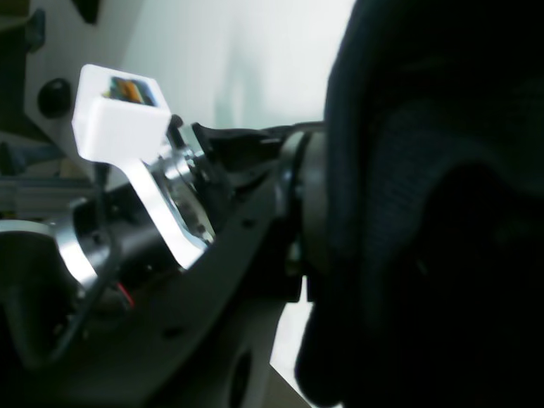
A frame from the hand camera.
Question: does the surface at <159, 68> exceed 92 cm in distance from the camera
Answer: Nope.

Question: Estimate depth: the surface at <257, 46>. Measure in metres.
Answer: Its depth is about 0.326 m.

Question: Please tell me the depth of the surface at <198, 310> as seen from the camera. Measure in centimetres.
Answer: It's roughly 6.5 cm from the lens.

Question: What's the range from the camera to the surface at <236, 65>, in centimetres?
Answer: It's about 34.8 cm away.

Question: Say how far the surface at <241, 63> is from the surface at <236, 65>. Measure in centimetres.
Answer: About 0.7 cm apart.

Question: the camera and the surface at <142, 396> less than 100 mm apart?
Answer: Yep.

